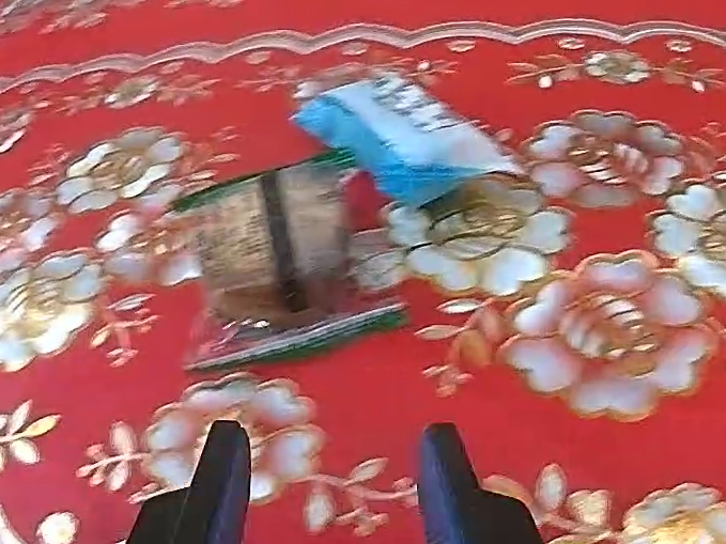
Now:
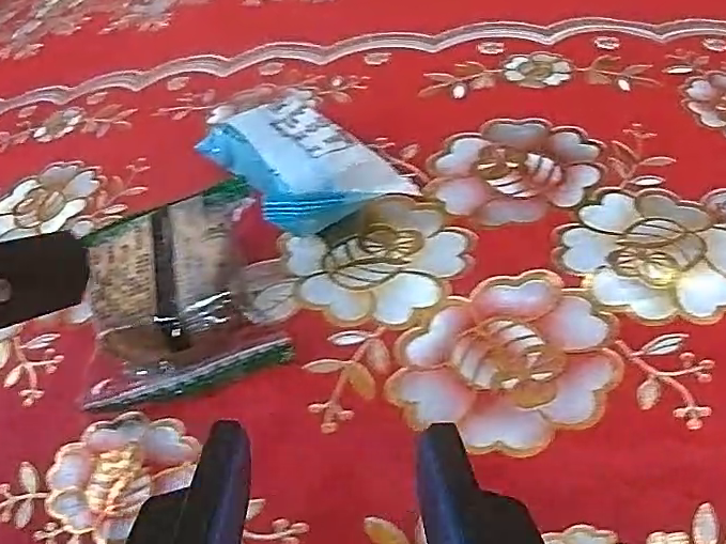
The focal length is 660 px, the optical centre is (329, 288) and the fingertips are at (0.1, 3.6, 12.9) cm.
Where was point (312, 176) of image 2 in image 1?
[423, 150]
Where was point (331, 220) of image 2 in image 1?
[436, 194]
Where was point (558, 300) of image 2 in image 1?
[655, 279]
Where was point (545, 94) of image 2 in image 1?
[627, 90]
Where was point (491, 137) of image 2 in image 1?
[580, 126]
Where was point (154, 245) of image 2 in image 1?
[266, 207]
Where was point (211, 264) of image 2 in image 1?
[329, 227]
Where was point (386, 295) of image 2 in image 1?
[493, 268]
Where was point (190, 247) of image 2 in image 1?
[305, 210]
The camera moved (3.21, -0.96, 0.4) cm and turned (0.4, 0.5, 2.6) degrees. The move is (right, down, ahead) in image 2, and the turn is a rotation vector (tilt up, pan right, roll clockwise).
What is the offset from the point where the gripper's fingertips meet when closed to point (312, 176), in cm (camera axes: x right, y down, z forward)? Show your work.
In image 1: (423, 150)
Lens distortion: small
Corrected for the turn = (423, 150) rotated by (-0.4, -0.5, -2.6) degrees = (411, 151)
Disparity in x = 411 - 312 = 99 px
Pixels from centre = 411 - 329 = 82 px
Depth = (focal length * move right - pixels from centre * move ahead) / disparity = (660 * 3.21 - 82 * 0.4) / 99 = (2118.6 - 32.8) / 99 = 2085.8 / 99 = 21.1 cm
Right of the camera = (x - centre x) * depth / focal length = (312 - 329) * 21.1 / 660 = -0.5 cm
Down from the camera = (y - centre y) * depth / focal length = (176 - 288) * 21.1 / 660 = -3.6 cm
From the fingertips = (right, down, depth) - fingertips = (-0.5, -3.6, 21.1) - (0.1, 3.6, 12.9) = (-0.6, -7.2, 8.2) cm
If I closed now, would that point be between the fingertips? no
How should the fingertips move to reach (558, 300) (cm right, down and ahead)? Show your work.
In image 1: (655, 279)
Lens distortion: too large to triangulate
Depth by eye ≈ 18.3 cm
Right of the camera ≈ 6.6 cm
Down from the camera ≈ 0.4 cm
From the fingertips = (right, down, depth) - fingertips = (6.6, 0.4, 18.3) - (0.1, 3.6, 12.9) = (6.5, -3.2, 5.4) cm
If I closed now, would that point be between the fingertips? no
